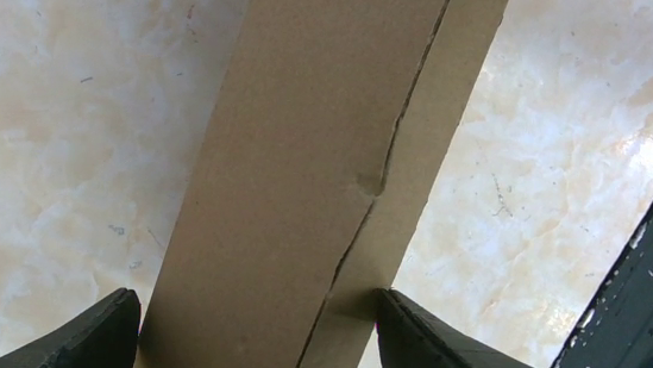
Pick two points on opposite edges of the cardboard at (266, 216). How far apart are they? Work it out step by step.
Real span ≈ 5.9 cm
Edge pixels: (190, 185), (395, 270)
Span in pixels = sqrt((395 - 190)^2 + (270 - 185)^2) = 222 px
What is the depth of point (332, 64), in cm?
11.3
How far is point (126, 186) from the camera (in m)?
0.317
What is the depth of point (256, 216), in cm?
12.1
